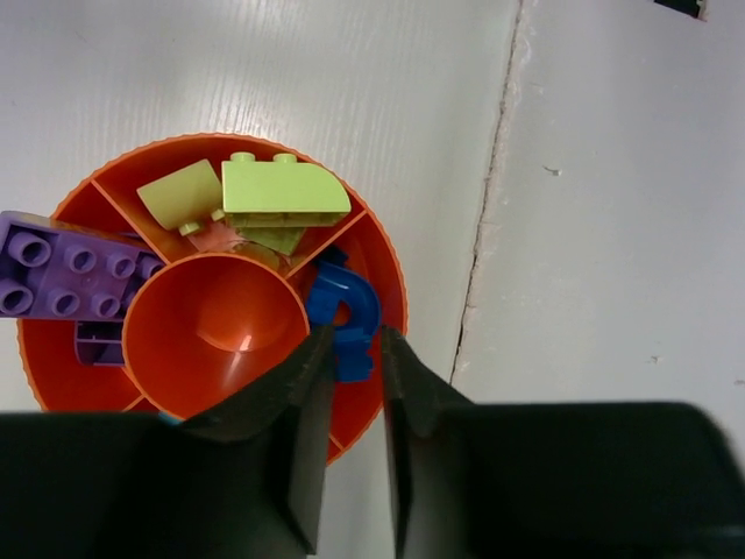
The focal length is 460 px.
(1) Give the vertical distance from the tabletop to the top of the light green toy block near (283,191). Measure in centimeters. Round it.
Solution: Around 10 cm
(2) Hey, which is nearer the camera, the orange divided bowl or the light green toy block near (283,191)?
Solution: The light green toy block
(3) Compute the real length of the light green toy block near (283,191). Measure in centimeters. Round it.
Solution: Around 5 cm
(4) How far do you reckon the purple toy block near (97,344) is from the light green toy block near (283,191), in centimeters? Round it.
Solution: Around 11 cm
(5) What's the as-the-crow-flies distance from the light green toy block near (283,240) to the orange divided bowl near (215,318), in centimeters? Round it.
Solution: Around 7 cm
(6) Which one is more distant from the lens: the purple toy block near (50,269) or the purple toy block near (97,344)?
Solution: The purple toy block near (97,344)
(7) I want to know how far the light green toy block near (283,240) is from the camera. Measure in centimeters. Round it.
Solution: Around 20 cm
